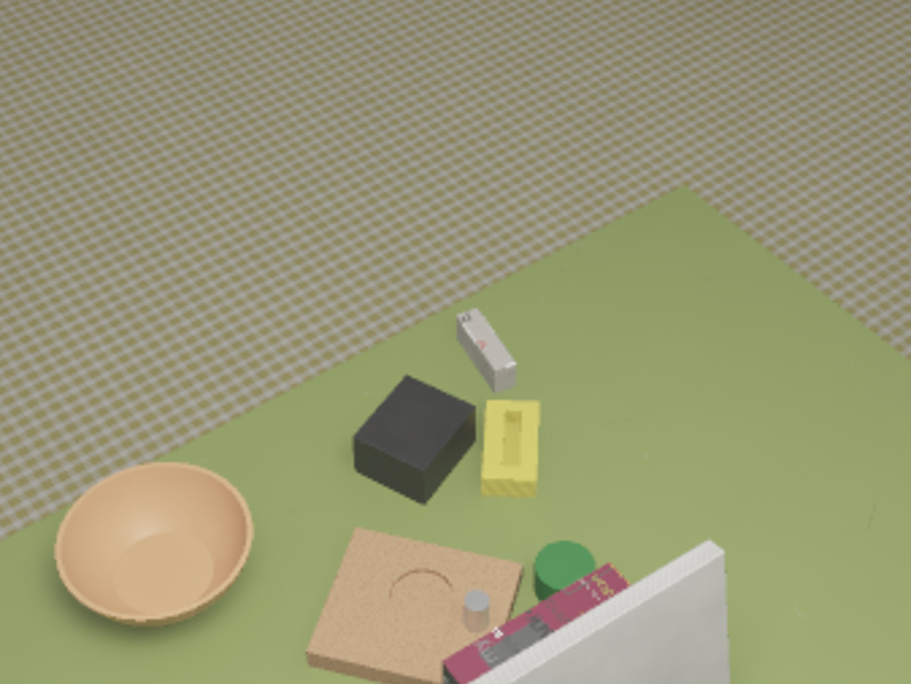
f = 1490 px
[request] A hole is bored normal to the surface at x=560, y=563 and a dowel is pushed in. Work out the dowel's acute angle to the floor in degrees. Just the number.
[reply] 90
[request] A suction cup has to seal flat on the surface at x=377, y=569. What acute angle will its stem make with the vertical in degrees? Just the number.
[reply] 0
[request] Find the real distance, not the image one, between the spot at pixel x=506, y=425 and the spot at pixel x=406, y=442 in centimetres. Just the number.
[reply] 7.9
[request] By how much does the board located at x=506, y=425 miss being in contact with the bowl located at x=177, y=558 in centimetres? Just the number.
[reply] 14.3
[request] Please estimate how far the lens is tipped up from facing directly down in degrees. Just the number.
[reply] 44
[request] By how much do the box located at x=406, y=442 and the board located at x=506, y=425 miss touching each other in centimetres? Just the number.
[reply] 0.6
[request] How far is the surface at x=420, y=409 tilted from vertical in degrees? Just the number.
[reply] 90
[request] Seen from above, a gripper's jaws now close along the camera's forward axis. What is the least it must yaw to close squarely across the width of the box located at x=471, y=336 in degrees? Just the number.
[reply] 64
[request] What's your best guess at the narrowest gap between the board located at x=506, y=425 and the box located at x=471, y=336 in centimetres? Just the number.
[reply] 2.0
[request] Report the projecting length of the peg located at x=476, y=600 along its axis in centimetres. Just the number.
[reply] 2.2
